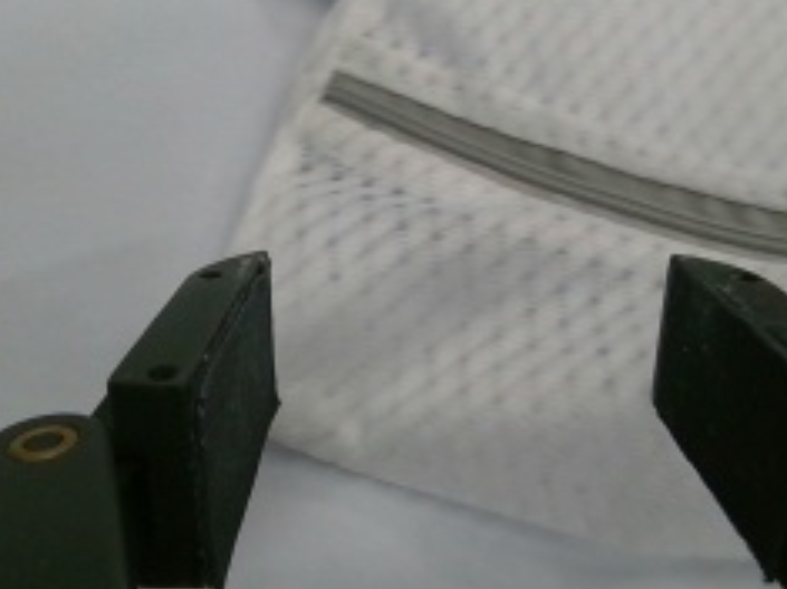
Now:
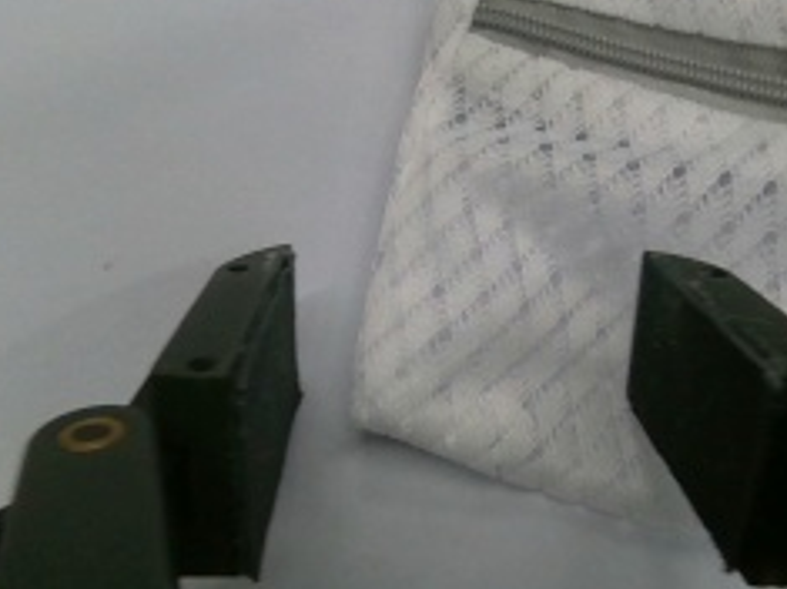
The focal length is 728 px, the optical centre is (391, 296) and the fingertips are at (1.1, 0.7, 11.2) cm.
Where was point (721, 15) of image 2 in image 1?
[509, 117]
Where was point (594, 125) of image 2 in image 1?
[409, 185]
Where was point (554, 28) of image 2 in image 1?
[385, 109]
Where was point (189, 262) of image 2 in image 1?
[63, 257]
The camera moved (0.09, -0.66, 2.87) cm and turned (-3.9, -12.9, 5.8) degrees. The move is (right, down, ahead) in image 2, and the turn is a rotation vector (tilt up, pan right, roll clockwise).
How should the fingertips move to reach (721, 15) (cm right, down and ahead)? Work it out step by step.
In image 1: (509, 117)
Lens distortion: small
Without the rotation = (509, 117) rotated by (3.9, 12.9, -5.8) degrees = (667, 29)
Parallax in x = 667 - 721 = -54 px
Pixels from centre = 667 - 391 = 276 px
Depth = (focal length * move right - pixels from centre * move ahead) / parallax = (728 * 0.09 - 276 * 2.87) / (-54) = (65.52 - 792.12) / (-54) = -726.6 / (-54) = 13.5 cm
Right of the camera = (x - centre x) * depth / focal length = (721 - 391) * 13.5 / 728 = 6.1 cm
Down from the camera = (y - centre y) * depth / focal length = (15 - 296) * 13.5 / 728 = -5.2 cm
From the fingertips = (right, down, depth) - fingertips = (6.1, -5.2, 13.5) - (1.1, 0.7, 11.2) = (5.0, -5.9, 2.3) cm
Between the fingers? no
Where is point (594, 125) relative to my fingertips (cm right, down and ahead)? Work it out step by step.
In image 1: (409, 185)
Lens distortion: small
Without the rotation = (409, 185) rotated by (3.9, 12.9, -5.8) degrees = (563, 120)
Parallax in x = 563 - 594 = -31 px
Pixels from centre = 563 - 391 = 172 px
Depth = (focal length * move right - pixels from centre * move ahead) / parallax = (728 * 0.09 - 172 * 2.87) / (-31) = (65.52 - 493.64) / (-31) = -428.12 / (-31) = 13.8 cm
Right of the camera = (x - centre x) * depth / focal length = (594 - 391) * 13.8 / 728 = 3.8 cm
Down from the camera = (y - centre y) * depth / focal length = (125 - 296) * 13.8 / 728 = -3.2 cm
From the fingertips = (right, down, depth) - fingertips = (3.8, -3.2, 13.8) - (1.1, 0.7, 11.2) = (2.7, -3.9, 2.6) cm
Between the fingers? no
